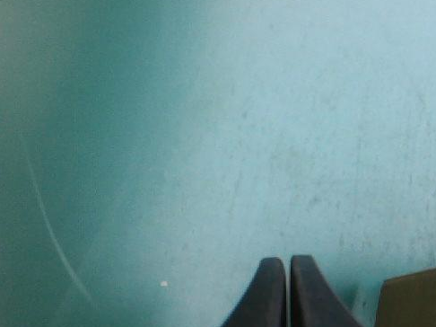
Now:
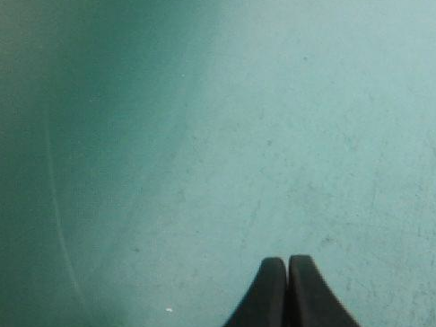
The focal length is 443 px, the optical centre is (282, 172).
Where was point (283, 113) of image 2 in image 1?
[255, 84]
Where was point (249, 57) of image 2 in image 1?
[214, 34]
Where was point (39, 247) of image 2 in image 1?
[34, 242]
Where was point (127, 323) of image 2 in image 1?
[127, 301]
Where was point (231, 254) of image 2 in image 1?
[218, 226]
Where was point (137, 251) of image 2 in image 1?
[127, 234]
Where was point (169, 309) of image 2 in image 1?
[163, 283]
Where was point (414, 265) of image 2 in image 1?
[408, 212]
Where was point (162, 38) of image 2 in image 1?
[124, 29]
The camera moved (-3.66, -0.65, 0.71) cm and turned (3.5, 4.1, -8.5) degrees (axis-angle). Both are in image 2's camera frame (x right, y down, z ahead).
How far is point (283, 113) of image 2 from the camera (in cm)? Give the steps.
Match in image 1: (255, 84)
Lens distortion: small
Corrected for the turn = (255, 84) rotated by (-3.5, -4.1, 8.5) degrees = (235, 106)
Disparity in x = 235 - 283 = -48 px
Pixels from centre = 235 - 282 = -47 px
Depth = (focal length × move right - pixels from centre × move ahead) / disparity = (443 × (-3.66) - (-47) × 0.71) / (-48) = (-1621.38 - (-33.37)) / (-48) = -1588.01 / (-48) = 33.1 cm
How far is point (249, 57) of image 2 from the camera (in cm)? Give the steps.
Match in image 1: (214, 34)
Lens distortion: small
Corrected for the turn = (214, 34) rotated by (-3.5, -4.1, 8.5) degrees = (202, 51)
Disparity in x = 202 - 249 = -47 px
Pixels from centre = 202 - 282 = -80 px
Depth = (focal length × move right - pixels from centre × move ahead) / disparity = (443 × (-3.66) - (-80) × 0.71) / (-47) = (-1621.38 - (-56.8)) / (-47) = -1564.58 / (-47) = 33.3 cm
